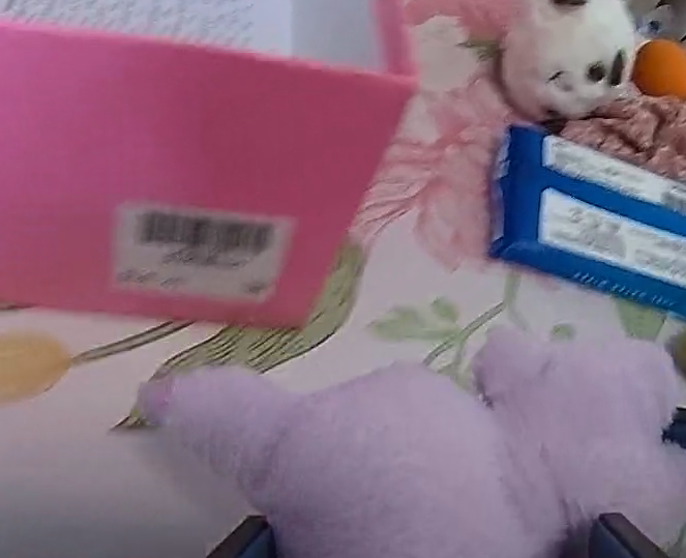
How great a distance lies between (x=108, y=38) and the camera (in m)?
0.166

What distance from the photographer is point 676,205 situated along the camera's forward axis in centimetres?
34.7

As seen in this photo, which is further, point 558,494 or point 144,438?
point 144,438

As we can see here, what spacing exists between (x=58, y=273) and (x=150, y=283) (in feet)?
0.097

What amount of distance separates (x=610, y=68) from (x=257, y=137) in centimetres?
24.1

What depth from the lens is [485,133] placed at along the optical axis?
37.8 centimetres

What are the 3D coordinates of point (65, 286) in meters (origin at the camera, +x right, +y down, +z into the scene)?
(-0.088, 0.001, 0.234)

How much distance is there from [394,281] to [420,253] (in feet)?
0.070

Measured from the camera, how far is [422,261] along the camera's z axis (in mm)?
307

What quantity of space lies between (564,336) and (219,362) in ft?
0.459

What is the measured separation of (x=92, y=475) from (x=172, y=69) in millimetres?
117

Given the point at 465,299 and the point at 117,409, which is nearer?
the point at 117,409

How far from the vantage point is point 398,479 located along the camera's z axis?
0.145 meters

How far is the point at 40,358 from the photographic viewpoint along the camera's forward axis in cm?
23.3

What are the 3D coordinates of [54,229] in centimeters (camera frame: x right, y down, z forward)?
(-8.4, -1.6, 21.4)

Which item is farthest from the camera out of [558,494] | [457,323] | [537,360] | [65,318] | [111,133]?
[457,323]

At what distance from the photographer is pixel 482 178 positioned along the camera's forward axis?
1.158 feet

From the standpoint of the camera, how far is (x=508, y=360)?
0.550 feet

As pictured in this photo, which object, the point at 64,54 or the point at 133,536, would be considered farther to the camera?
the point at 133,536

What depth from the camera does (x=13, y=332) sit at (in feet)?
0.772

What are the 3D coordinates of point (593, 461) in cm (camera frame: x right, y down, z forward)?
(5.1, 3.7, 15.1)

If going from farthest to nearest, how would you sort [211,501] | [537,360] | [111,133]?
[211,501]
[111,133]
[537,360]

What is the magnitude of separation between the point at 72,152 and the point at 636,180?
26.3 cm
